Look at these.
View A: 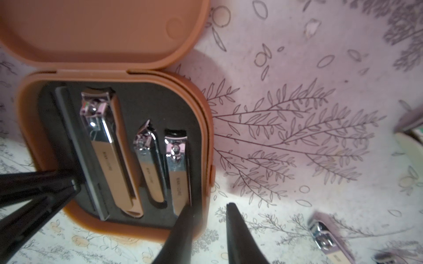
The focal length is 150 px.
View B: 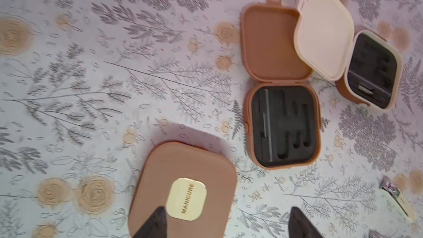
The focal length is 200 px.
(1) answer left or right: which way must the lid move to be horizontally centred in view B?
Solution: left
